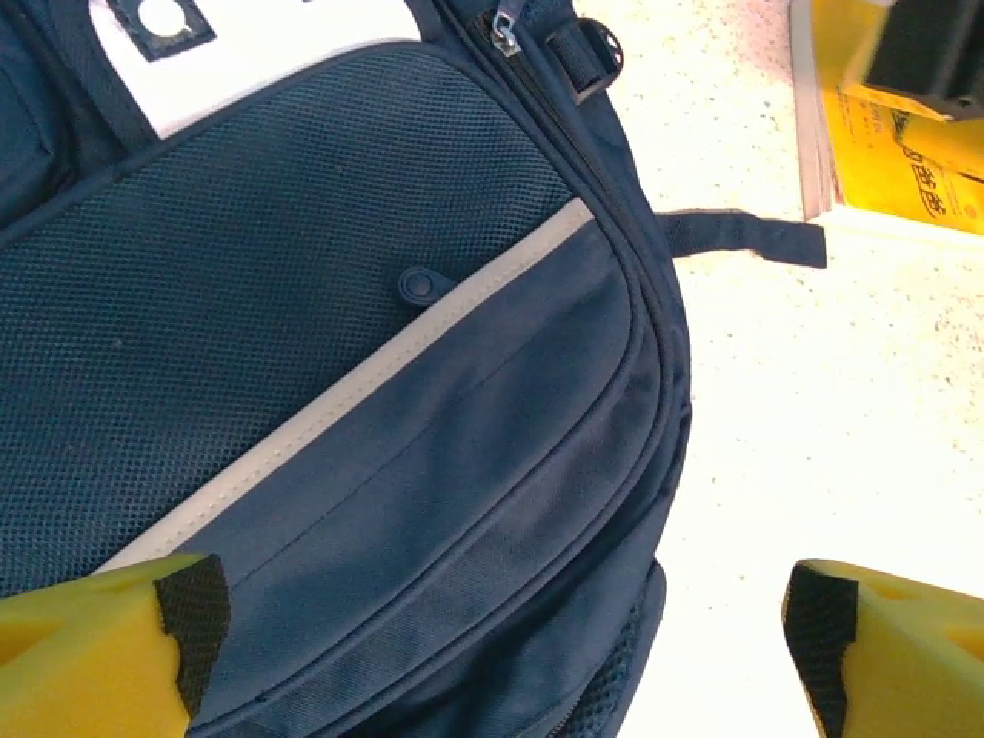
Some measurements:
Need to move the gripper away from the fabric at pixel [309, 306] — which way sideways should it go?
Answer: right
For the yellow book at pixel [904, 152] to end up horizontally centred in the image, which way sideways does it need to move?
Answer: left
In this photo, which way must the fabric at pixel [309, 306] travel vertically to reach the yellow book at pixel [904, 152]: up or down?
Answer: up
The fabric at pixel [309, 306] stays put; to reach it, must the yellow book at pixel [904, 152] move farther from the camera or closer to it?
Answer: closer
